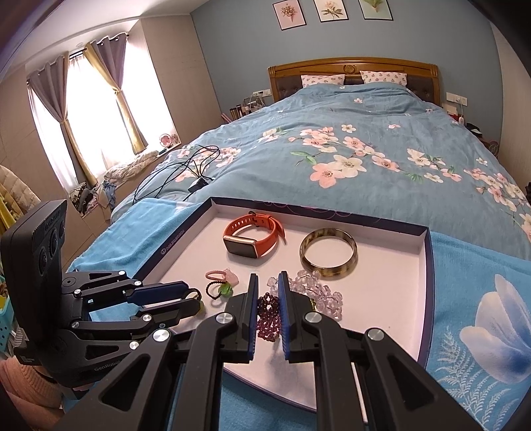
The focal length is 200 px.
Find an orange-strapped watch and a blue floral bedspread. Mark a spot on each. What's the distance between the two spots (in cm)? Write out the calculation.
Orange-strapped watch: at (248, 247), depth ≈ 21.9 cm
Blue floral bedspread: at (371, 149), depth ≈ 56.4 cm
Difference across the image ≈ 45.9 cm
Depth difference = 56.4 - 21.9 = 34.5 cm
Distance = √(difference across the image² + depth difference²) = √(45.9² + 34.5²) = 57.4 cm
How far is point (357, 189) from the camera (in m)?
0.386
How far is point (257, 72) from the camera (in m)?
1.879
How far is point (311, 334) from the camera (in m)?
0.073
